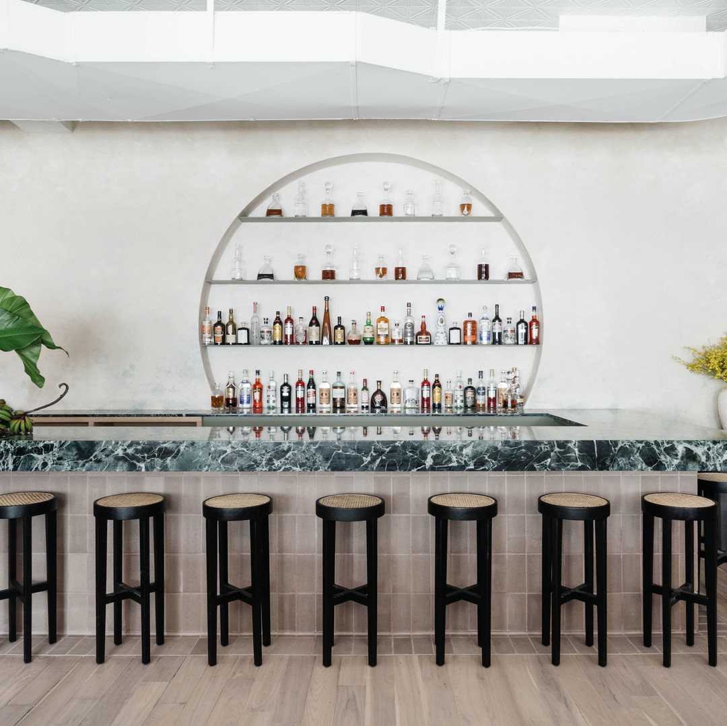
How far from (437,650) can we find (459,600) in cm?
22

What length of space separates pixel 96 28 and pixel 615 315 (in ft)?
12.2

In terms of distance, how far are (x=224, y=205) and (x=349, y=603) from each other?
2.94 metres

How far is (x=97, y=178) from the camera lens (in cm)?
434

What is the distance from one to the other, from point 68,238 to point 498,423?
3.41 m

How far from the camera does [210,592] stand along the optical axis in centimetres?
241

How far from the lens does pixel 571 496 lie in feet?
8.45

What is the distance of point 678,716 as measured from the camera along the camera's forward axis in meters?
2.07

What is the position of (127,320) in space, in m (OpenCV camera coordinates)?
(-1.75, -0.31, 4.37)

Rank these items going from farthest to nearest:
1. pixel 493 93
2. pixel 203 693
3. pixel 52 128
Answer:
pixel 52 128 > pixel 493 93 > pixel 203 693

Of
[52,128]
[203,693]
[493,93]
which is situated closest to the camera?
[203,693]

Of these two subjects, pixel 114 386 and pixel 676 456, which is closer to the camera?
pixel 676 456

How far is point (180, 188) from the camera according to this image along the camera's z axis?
14.2 ft

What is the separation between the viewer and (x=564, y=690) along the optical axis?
7.35 feet

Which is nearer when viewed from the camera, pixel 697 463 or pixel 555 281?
pixel 697 463

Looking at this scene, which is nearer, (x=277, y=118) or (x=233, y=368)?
(x=277, y=118)

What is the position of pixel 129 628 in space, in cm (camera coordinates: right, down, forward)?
(-108, 123, 272)

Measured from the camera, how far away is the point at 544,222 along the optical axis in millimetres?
4328

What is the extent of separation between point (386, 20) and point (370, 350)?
2.26 m

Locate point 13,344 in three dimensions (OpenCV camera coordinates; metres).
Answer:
(-1.71, -0.09, 2.87)

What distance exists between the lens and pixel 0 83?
3.10m

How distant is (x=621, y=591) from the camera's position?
2.74 metres

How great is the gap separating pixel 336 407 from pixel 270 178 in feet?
5.76
